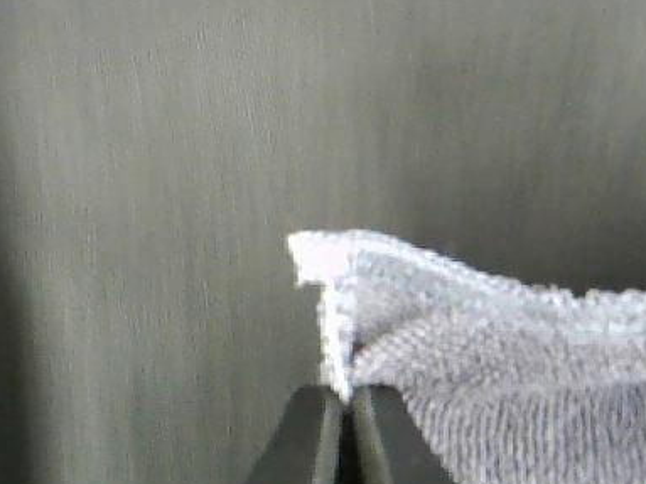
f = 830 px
Q1. camera to the point at (x=597, y=134) distance pls
A1. 8 inches.

Q2. Measure the straight-line distance from the towel at (x=613, y=434) to the point at (x=66, y=167).
A2. 6 inches.

Q3. What depth does the camera see the point at (x=66, y=167) at?
A3. 9 inches.

Q4. Say the depth of the towel at (x=613, y=434).
A4. 7 inches.

Q5. is the point at (x=611, y=90) closer than 4.3 inches to the camera
Reply YES or NO.
A5. NO.

Q6. What's the spatial distance between the point at (x=275, y=412) and the point at (x=7, y=442)?
A6. 3 inches.

Q7. For this image, determine the depth of the point at (x=275, y=412).
A7. 8 inches.

Q8. Say whether the point at (x=7, y=442) is located less than 20 inches from the camera that shot this. Reply YES or NO.
A8. YES.

